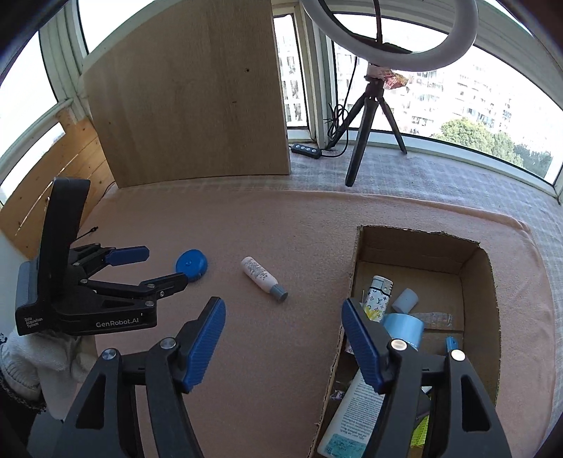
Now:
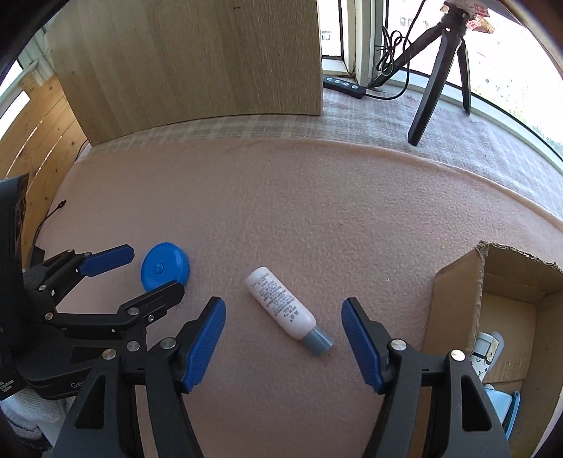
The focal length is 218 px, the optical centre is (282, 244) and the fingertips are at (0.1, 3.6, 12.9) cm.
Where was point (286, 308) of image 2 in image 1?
[261, 273]
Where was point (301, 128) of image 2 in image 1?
[276, 183]
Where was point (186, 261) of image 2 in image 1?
[206, 260]
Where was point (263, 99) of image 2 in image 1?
[251, 164]
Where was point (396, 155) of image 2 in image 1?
[333, 194]
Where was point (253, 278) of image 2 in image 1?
[243, 262]
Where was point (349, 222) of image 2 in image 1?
[299, 234]
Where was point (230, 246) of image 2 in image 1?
[232, 251]
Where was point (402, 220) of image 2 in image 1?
[332, 231]
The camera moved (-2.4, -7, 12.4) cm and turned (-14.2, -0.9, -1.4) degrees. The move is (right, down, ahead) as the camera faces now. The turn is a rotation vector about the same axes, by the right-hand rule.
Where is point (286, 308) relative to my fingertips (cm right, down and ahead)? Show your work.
Same point in image 1: (261, 273)
Lens distortion: small
Without the rotation = (261, 273) rotated by (14.2, 0.9, 1.4) degrees = (264, 218)
Parallax in y = 218 - 308 = -90 px
Pixels from centre = 218 - 244 = -26 px
Depth = (focal length · move down - pixels from centre · move ahead) / parallax = (218 · (-7) - (-26) · 12.4) / (-90) = (-1526 - (-322.4)) / (-90) = -1203.6 / (-90) = 13.4 cm
Right of the camera = (x - centre x) · depth / focal length = (286 - 282) · 13.4 / 218 = 0.2 cm
Down from the camera = (y - centre y) · depth / focal length = (308 - 244) · 13.4 / 218 = 3.9 cm
Offset = (right, down, depth) - fingertips = (0.2, 3.9, 13.4) - (0.1, 3.6, 12.9) = (0.1, 0.3, 0.5) cm
Between the fingers? yes
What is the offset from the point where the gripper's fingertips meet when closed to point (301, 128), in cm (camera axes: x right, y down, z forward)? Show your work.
Same point in image 1: (276, 183)
Lens distortion: too large to triangulate
Depth by eye ≈ 22.4 cm
Right of the camera ≈ 2.2 cm
Down from the camera ≈ -13.3 cm
Offset = (right, down, depth) - fingertips = (2.2, -13.3, 22.4) - (0.1, 3.6, 12.9) = (2.1, -16.9, 9.5) cm
Between the fingers? no
